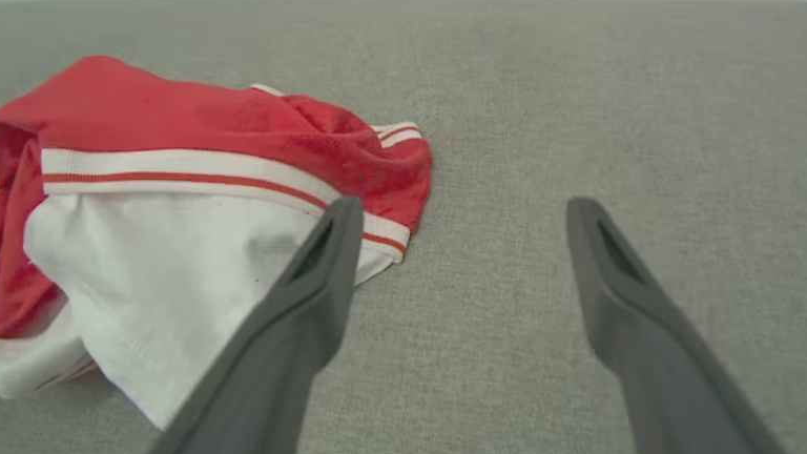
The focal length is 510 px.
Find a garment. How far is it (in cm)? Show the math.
Location: (168, 180)
Endpoints: (145, 413), (207, 85)
Apparent size = sqrt((207 - 145)^2 + (413 - 85)^2) = 334 px
True size ≈ 14.1 cm
Distance from the camera = focal length * true size / apparent size = 510 * 14.1 / 334 = 21.5 cm
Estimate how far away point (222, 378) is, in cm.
6.8
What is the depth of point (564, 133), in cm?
29.9
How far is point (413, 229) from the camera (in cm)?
25.7
